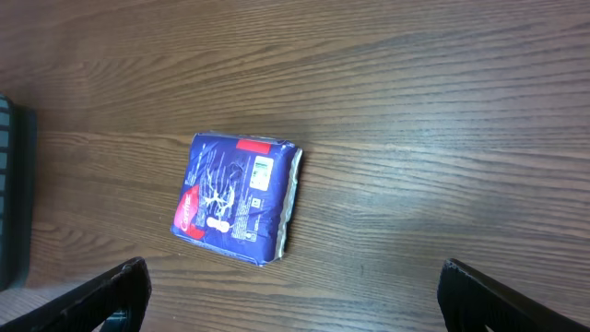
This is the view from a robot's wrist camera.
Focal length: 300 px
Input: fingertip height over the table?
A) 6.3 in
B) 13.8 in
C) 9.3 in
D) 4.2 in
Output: C
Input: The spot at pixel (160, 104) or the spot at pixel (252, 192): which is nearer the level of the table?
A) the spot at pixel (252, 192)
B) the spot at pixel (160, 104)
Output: B
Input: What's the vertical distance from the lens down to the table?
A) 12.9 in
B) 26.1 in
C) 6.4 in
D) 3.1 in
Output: A
